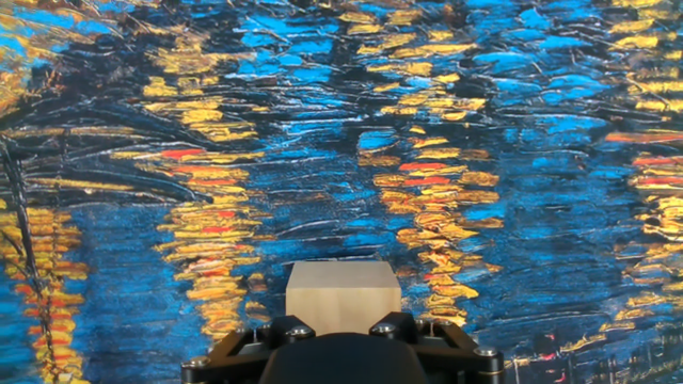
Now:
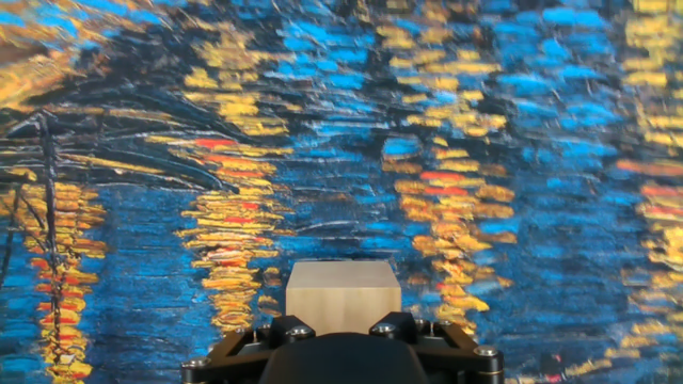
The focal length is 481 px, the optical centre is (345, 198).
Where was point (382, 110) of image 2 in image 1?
[353, 102]
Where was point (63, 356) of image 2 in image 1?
[61, 375]
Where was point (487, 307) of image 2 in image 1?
[476, 294]
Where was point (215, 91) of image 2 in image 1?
[175, 98]
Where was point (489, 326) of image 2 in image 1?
[479, 312]
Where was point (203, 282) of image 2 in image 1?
[188, 293]
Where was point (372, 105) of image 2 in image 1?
[342, 97]
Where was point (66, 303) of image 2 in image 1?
[56, 325]
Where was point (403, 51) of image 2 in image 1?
[371, 37]
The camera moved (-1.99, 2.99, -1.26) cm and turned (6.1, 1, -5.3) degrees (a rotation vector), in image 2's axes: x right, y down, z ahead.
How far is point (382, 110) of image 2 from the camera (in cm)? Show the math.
In image 1: (353, 102)
Lens distortion: small
Corrected for the turn = (353, 102) rotated by (-6.1, -1, 5.3) degrees = (351, 155)
Shift in y = 155 − 110 = 45 px
Pixels from centre = 155 − 198 = -43 px
Depth = (focal length × move down − pixels from centre × move ahead) ÷ shift = (481 × 2.99 − (-43) × (-1.26)) ÷ 45 = (1438.19 − 54.18) ÷ 45 = 1384.01 ÷ 45 = 30.8 cm
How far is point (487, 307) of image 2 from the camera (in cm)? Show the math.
In image 1: (476, 294)
Lens distortion: small
Corrected for the turn = (476, 294) rotated by (-6.1, -1, 5.3) degrees = (459, 360)
Shift in y = 360 − 307 = 53 px
Pixels from centre = 360 − 198 = 162 px
Depth = (focal length × move down − pixels from centre × move ahead) ÷ shift = (481 × 2.99 − 162 × (-1.26)) ÷ 53 = (1438.19 − (-204.12)) ÷ 53 = 1642.31 ÷ 53 = 31.0 cm
